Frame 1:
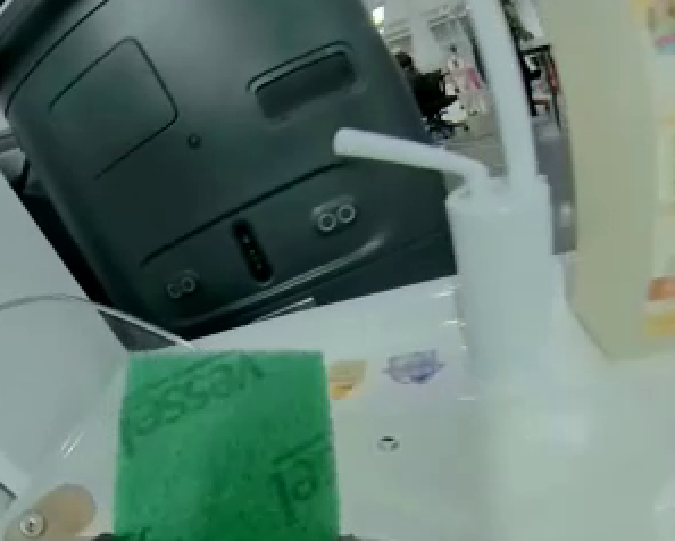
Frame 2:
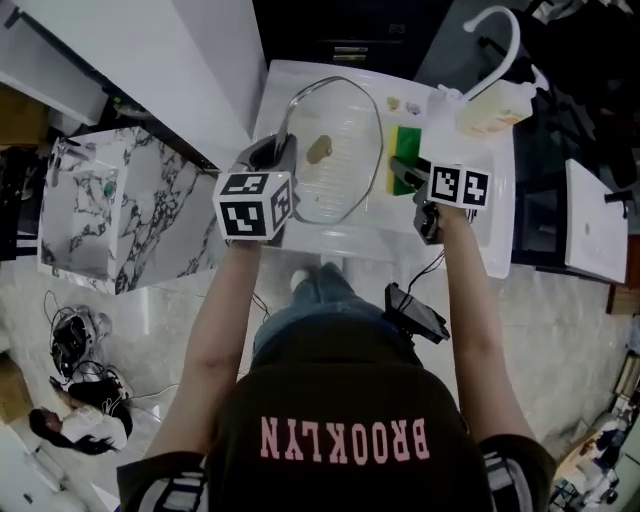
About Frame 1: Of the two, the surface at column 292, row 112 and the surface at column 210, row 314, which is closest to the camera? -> surface at column 292, row 112
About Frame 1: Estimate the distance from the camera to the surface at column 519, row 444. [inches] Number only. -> 8.0
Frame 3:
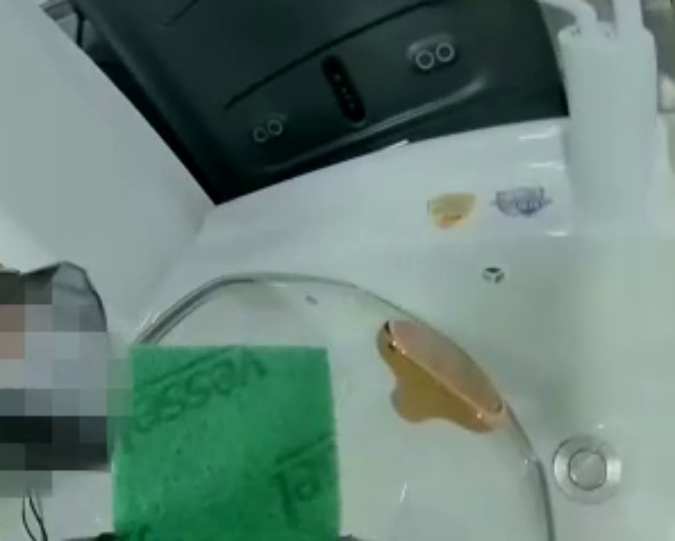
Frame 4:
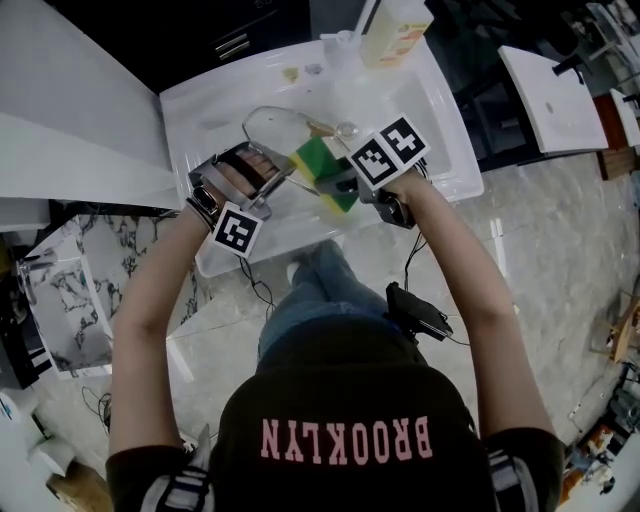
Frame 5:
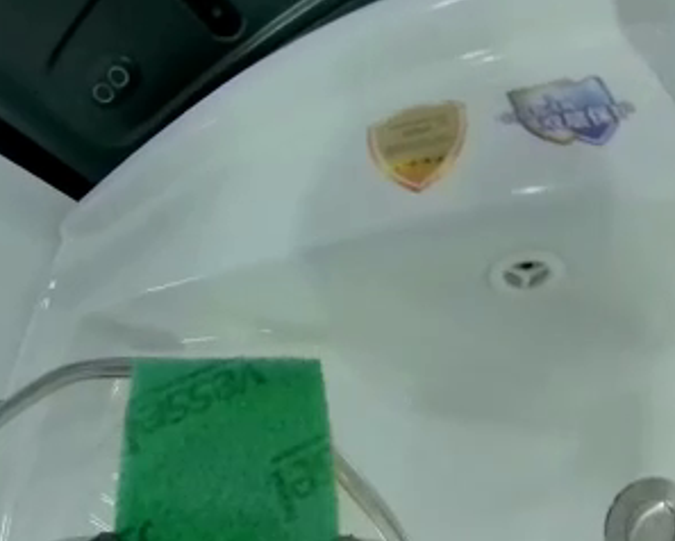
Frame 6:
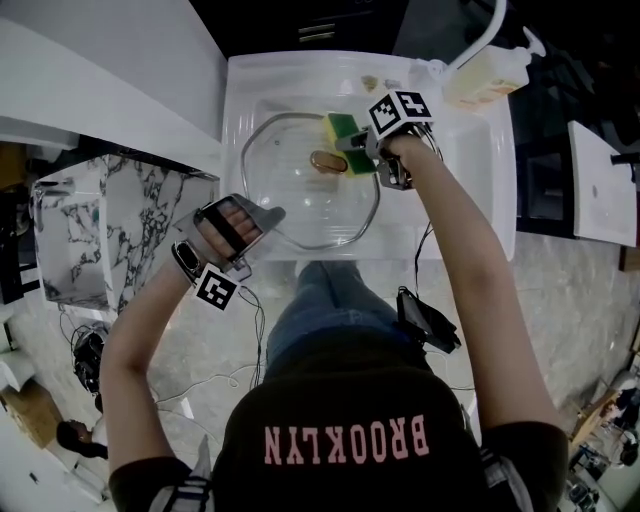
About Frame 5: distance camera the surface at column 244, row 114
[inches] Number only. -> 7.2
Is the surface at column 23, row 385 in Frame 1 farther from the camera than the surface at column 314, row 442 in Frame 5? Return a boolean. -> true
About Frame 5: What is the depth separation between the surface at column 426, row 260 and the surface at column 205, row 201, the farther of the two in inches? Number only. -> 2.0
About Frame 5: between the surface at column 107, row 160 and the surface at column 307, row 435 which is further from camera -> surface at column 107, row 160
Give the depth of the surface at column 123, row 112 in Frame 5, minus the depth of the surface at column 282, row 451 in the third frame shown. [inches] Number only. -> 8.4
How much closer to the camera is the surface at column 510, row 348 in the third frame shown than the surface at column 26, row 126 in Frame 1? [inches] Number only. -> 2.8
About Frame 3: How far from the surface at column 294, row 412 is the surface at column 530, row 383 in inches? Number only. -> 11.0
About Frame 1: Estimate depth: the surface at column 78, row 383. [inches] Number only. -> 13.5
